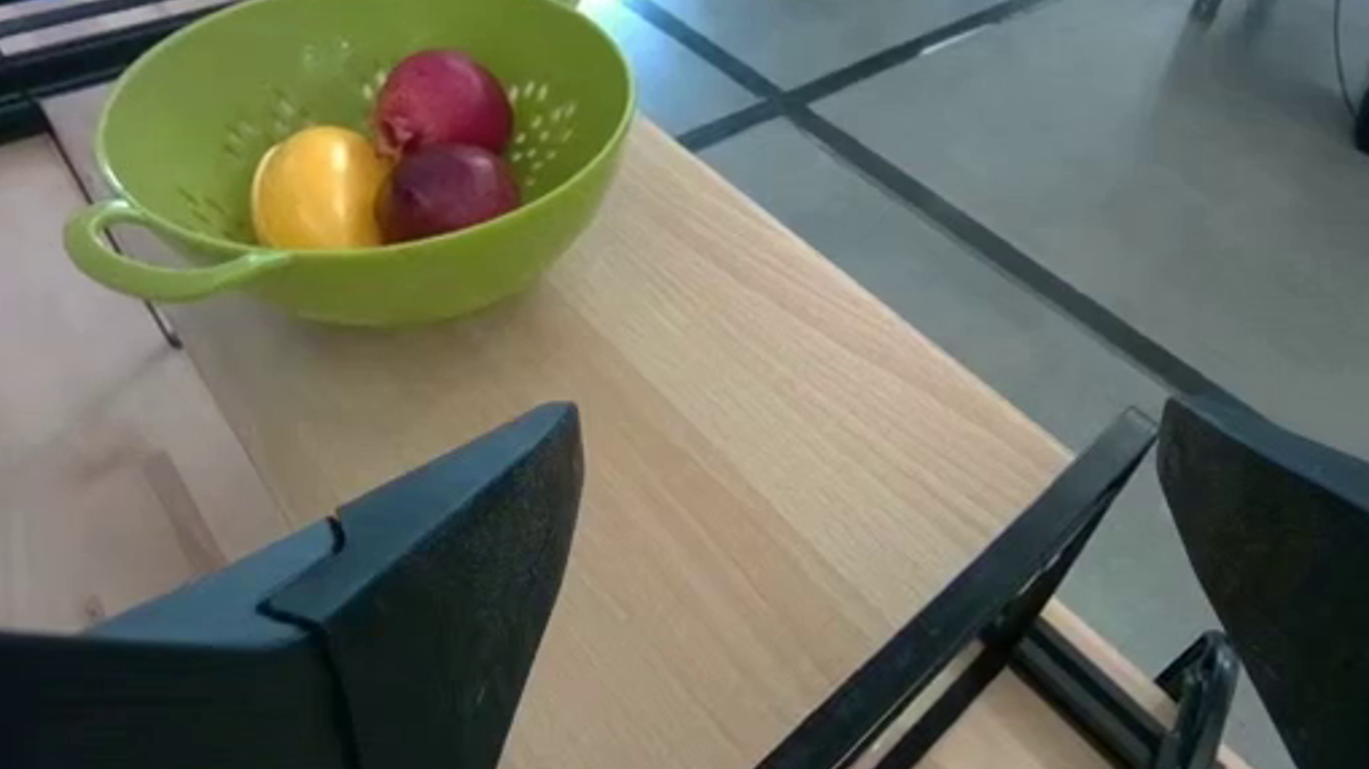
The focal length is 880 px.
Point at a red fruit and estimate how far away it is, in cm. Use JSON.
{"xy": [442, 106], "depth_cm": 29.7}
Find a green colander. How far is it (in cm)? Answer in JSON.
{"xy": [267, 71], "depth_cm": 30.0}
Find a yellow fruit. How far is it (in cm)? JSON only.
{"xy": [321, 170], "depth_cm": 27.8}
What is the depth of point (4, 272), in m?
0.479
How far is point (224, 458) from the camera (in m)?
0.413
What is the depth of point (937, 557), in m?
0.252
